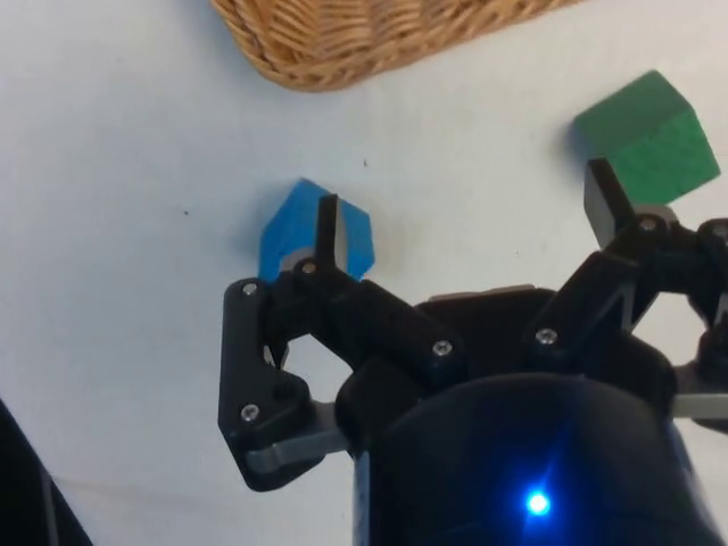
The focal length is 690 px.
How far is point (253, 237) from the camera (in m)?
0.437
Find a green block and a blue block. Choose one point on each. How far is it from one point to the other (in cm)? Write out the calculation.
Green block: at (648, 135), depth ~ 35.3 cm
Blue block: at (298, 218), depth ~ 38.2 cm
Difference across the image ~ 18.5 cm
Depth difference = 38.2 - 35.3 = 2.9 cm
Total distance = sqrt(difference across the image**2 + depth difference**2) = sqrt(18.5**2 + 2.9**2) = 18.7 cm
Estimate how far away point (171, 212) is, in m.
0.422
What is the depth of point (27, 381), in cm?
50.9
